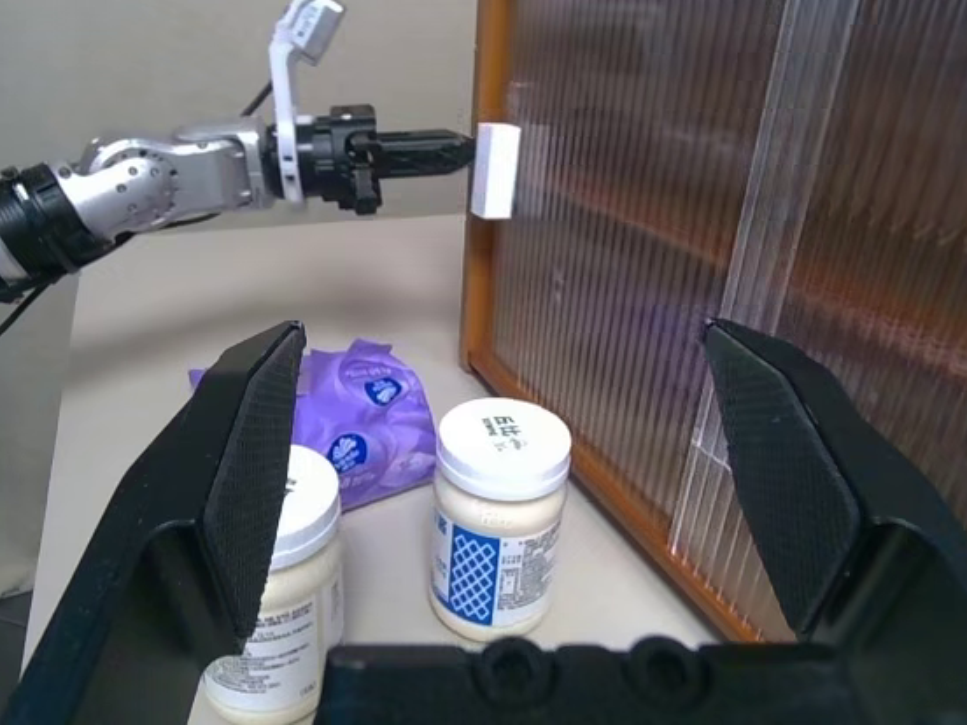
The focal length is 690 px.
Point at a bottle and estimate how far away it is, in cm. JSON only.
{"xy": [501, 471], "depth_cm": 25.9}
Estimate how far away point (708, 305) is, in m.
0.282
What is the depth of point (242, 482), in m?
0.078
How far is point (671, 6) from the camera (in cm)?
28.2
